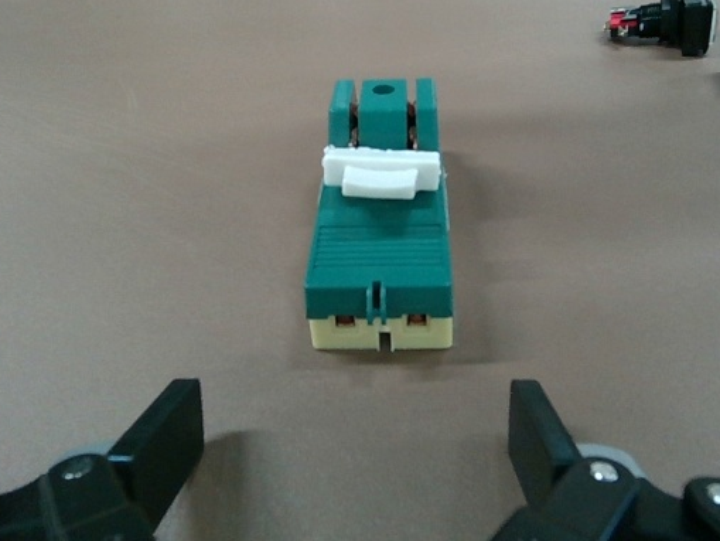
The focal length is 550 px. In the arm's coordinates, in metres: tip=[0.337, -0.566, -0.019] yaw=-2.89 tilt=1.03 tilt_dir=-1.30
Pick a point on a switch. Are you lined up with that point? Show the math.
Switch: pixel (378, 242)
Where the gripper would land if lowered straight down: (356, 414)
Error right in the image ≈ 0.009 m
Error up in the image ≈ 0.034 m
Image right, in the arm's axes = (cos(yaw), sin(yaw)) = (cos(-2.89), sin(-2.89)) = (-0.969, -0.249)
Image up, in the arm's axes = (-sin(yaw), cos(yaw)) = (0.249, -0.969)
Move = error right · image right + error up · image up = 0.009 · (-0.969, -0.249) + 0.034 · (0.249, -0.969) = (0.000, -0.035) m
Goal = tip + move = (0.337, -0.566) + (0.000, -0.035) = (0.337, -0.601) m
Length of the move = √(0.000² + (-0.035)²) = 0.035 m
Lined up (within 0.02 m)? 0.035 ≥ 0.02, so no
